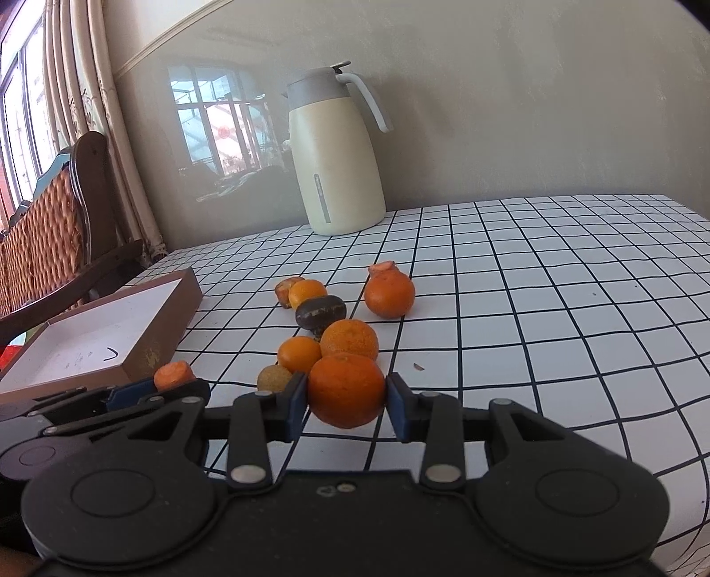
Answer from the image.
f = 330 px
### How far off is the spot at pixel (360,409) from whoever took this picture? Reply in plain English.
By my estimate, the spot at pixel (360,409) is 120 mm from the camera.

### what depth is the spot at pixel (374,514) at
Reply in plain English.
The spot at pixel (374,514) lies at roughly 47 mm from the camera.

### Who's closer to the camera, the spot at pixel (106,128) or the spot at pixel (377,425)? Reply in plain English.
Out of the spot at pixel (106,128) and the spot at pixel (377,425), closest to the camera is the spot at pixel (377,425).

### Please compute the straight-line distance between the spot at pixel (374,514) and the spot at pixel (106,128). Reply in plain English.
The spot at pixel (106,128) lies at a distance from the spot at pixel (374,514) of about 981 mm.

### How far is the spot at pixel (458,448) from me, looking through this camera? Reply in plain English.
From where the picture was taken, the spot at pixel (458,448) is about 65 mm away.

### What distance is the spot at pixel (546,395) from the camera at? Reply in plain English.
Relative to the camera, the spot at pixel (546,395) sits at a depth of 164 mm.

